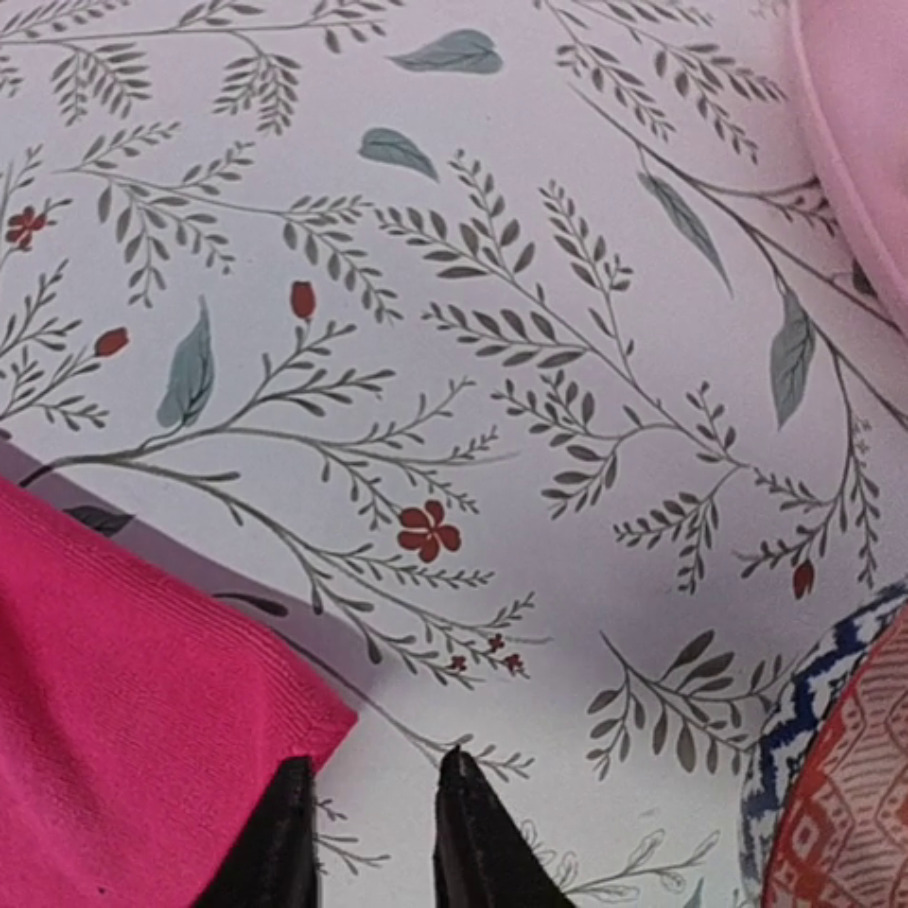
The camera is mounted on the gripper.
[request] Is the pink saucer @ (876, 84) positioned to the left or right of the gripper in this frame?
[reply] right
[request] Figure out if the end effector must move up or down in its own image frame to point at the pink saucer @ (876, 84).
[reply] up
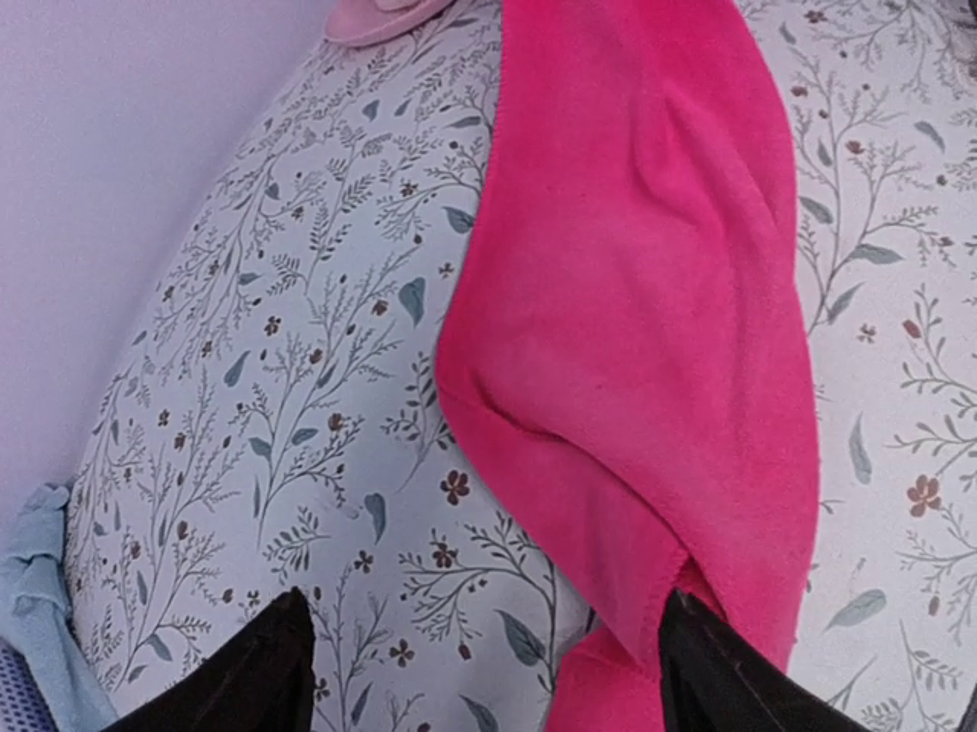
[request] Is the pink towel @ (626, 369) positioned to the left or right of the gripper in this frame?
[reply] right
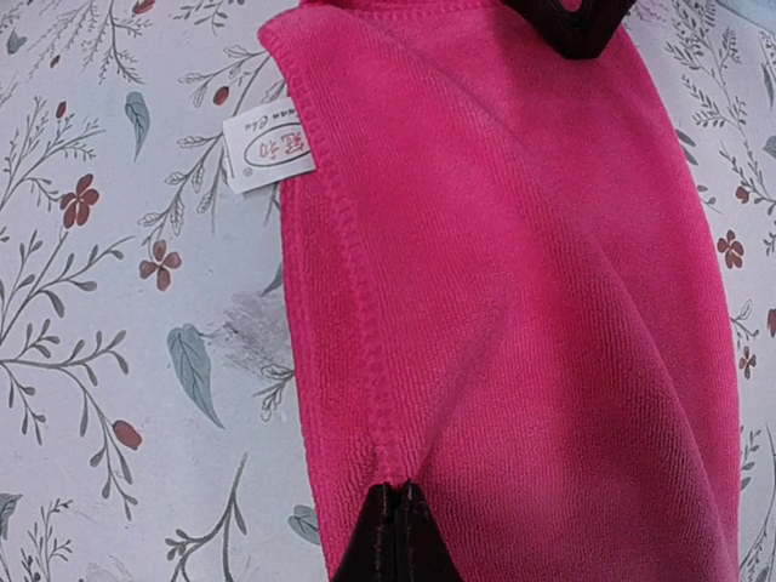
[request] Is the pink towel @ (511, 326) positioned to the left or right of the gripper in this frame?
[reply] right
